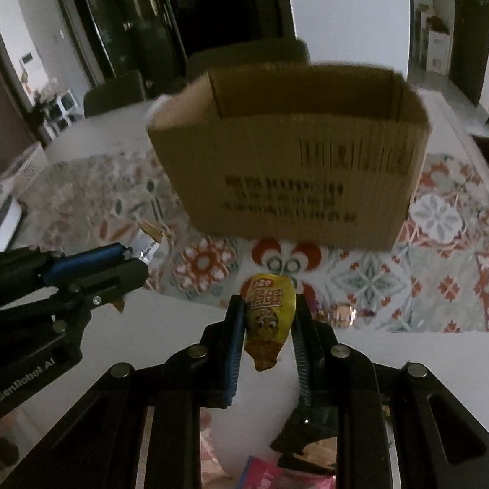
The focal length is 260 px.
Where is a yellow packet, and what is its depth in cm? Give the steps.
Location: (269, 317)
Edges: (246, 322), (292, 322)
Size in pixels = 292 − 246 = 46 px
True size ≈ 1.8 cm
Depth = focal length × true size / size in pixels = 260 × 1.8 / 46 = 10.2 cm
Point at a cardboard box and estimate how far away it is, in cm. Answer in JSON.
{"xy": [297, 170], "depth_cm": 19.5}
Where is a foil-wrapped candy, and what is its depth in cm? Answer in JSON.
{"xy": [337, 313], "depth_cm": 21.1}
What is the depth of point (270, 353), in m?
0.10
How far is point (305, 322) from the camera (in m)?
0.09
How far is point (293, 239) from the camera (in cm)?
27.4
